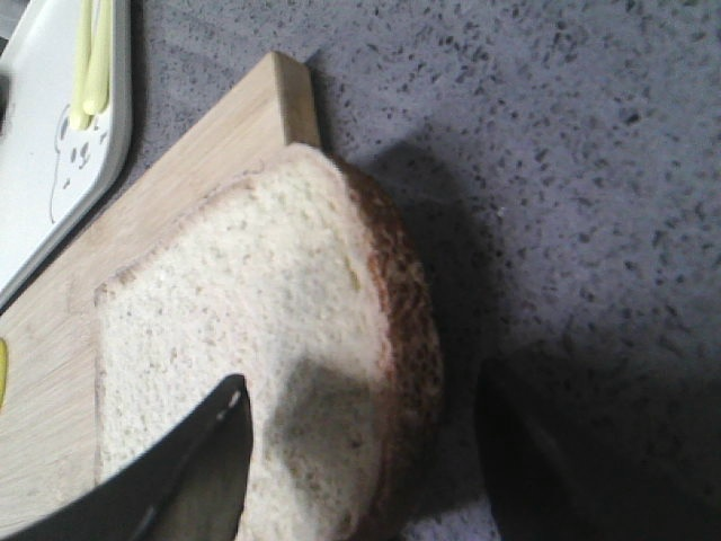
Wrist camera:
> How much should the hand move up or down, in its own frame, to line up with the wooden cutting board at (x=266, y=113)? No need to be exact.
2 inches up
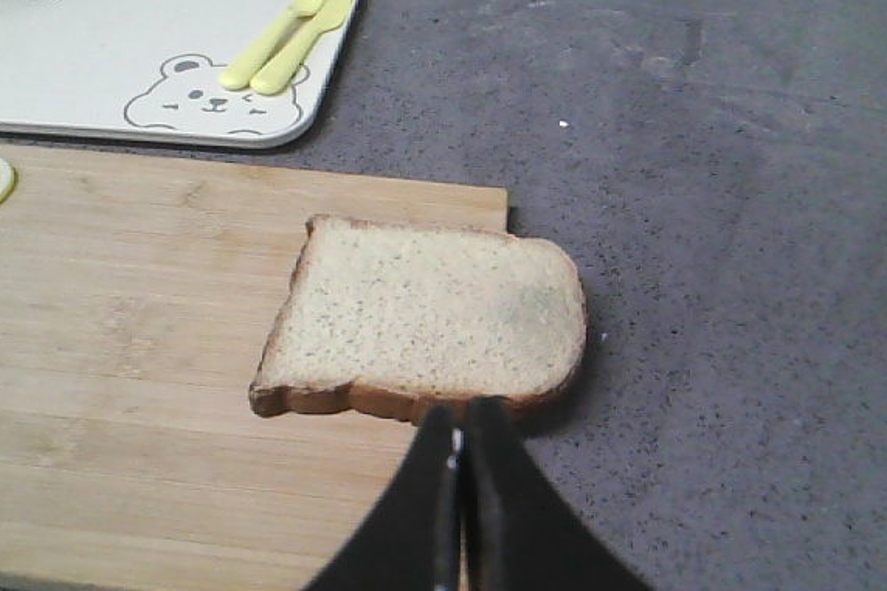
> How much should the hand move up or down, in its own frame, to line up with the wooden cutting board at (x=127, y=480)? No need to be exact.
5 inches down
